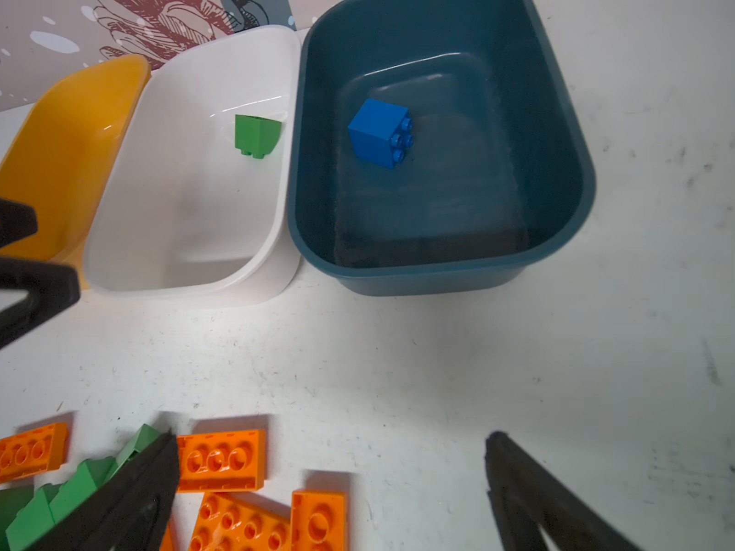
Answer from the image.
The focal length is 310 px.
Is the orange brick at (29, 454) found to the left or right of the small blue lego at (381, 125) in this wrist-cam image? left
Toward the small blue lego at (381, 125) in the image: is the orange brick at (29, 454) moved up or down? up
